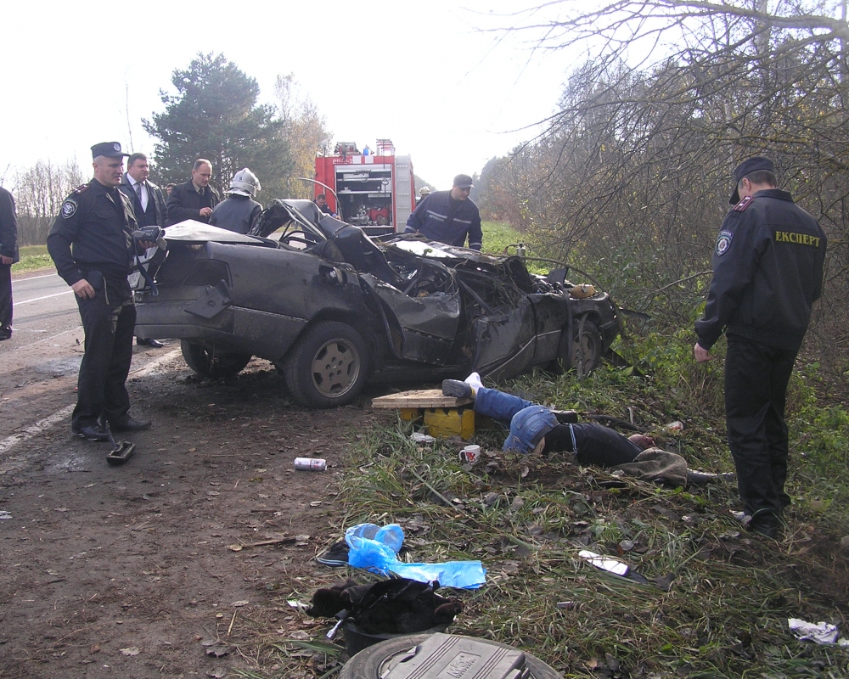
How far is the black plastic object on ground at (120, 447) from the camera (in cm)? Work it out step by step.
Opposite edges: (107, 422), (107, 463)
Actual size ≈ 26.3 cm
Size in the image = 463 - 422 = 41 px
Focal length ≈ 720 px
Depth = focal length · actual size / size in the image = 720 · 26.3 / 41 = 461.9 cm
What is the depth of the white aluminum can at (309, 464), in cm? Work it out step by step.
Opposite edges: (293, 463), (326, 465)
Actual size ≈ 21.1 cm
Size in the image = √((326 - 293)² + (465 - 463)²) = 33 px
Depth = focal length · actual size / size in the image = 720 · 21.1 / 33 = 460.4 cm
